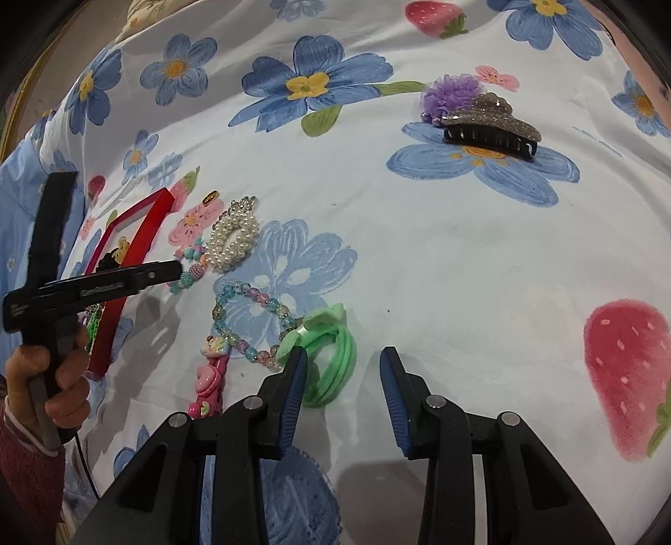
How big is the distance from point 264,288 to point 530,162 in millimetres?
245

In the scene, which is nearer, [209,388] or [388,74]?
[209,388]

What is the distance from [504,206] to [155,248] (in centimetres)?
36.2

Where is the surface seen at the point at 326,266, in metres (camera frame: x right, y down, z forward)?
(-0.009, -0.013, 0.163)

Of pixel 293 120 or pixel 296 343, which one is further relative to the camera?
pixel 293 120

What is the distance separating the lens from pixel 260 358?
14.1 cm

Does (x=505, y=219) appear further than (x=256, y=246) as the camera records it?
No

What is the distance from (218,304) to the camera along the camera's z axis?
0.175 m

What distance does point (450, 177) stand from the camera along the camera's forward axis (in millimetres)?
169

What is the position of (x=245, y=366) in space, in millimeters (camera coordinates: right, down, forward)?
(-57, 47, 141)

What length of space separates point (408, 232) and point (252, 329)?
11.6 centimetres

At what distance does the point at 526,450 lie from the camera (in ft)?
0.164

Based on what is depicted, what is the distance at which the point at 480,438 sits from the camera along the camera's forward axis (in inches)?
2.44

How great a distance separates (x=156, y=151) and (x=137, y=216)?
174 millimetres

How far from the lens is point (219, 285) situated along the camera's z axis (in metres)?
0.186

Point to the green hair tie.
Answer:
[331,356]

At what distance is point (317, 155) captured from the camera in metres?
0.232

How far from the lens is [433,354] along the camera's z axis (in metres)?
0.113
